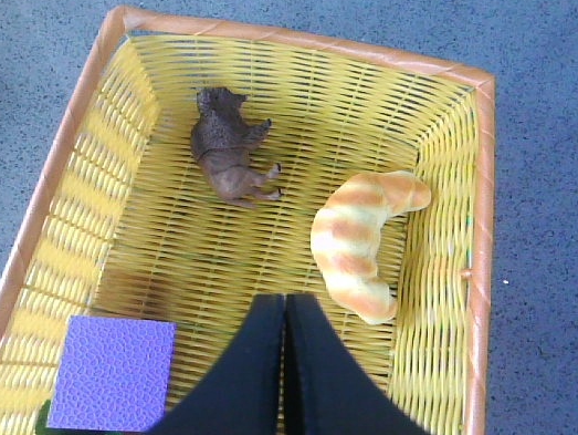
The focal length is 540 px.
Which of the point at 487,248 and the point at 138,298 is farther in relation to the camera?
the point at 138,298

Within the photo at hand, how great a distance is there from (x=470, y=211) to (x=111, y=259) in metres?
0.251

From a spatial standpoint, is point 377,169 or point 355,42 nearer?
point 355,42

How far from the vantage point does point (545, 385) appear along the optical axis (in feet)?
1.294

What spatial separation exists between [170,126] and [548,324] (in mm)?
321

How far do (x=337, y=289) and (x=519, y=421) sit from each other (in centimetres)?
15.8

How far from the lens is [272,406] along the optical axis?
0.074m

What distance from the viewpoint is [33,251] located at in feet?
1.089

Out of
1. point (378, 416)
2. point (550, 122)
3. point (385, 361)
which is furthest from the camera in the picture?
point (550, 122)

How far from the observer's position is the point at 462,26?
19.11 inches

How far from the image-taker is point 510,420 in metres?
0.386

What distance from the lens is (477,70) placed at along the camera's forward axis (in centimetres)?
39.1

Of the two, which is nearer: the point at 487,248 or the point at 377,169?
the point at 487,248

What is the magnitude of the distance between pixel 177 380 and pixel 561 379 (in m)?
0.271

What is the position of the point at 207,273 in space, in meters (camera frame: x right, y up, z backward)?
(-0.059, -0.041, -0.394)

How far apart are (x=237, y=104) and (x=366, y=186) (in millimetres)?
115

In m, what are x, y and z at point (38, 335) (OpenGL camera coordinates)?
(-0.154, -0.073, -0.338)

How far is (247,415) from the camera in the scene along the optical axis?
7.0cm

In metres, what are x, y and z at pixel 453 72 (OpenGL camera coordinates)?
(0.117, 0.103, -0.388)

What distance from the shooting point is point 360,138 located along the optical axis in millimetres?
433

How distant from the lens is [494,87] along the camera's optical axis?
38.9 cm

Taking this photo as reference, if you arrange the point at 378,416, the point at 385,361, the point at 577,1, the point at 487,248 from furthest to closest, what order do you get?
the point at 577,1 → the point at 385,361 → the point at 487,248 → the point at 378,416

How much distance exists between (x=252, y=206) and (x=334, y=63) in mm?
121
